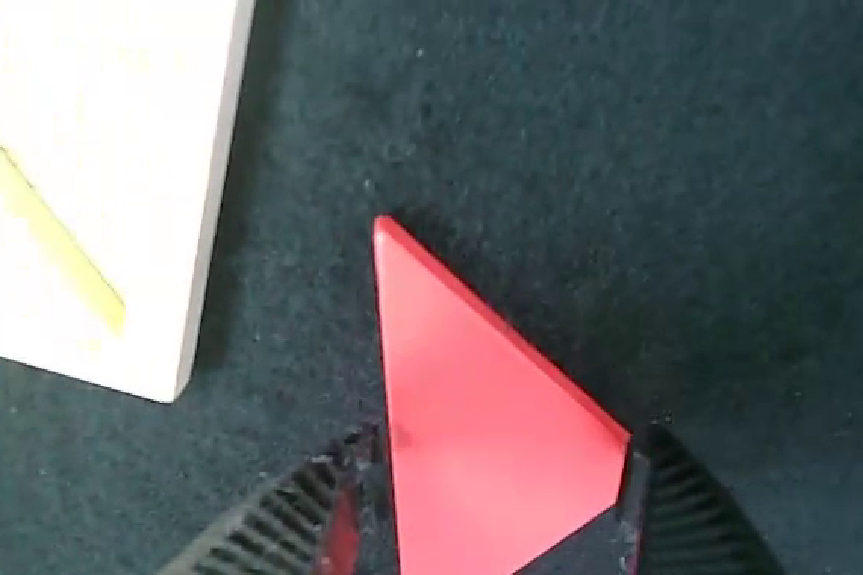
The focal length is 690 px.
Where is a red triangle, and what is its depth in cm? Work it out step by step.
Location: (506, 457)
Opposite edges: (390, 429), (603, 412)
Size in the image = sqrt((603 - 390)**2 + (429 - 412)**2) = 214 px
Actual size ~ 4.0 cm
Distance = focal length * actual size / size in the image = 690 * 4.0 / 214 = 12.9 cm
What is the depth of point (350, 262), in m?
0.120
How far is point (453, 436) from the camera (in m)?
0.128
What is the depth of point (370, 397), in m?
0.133
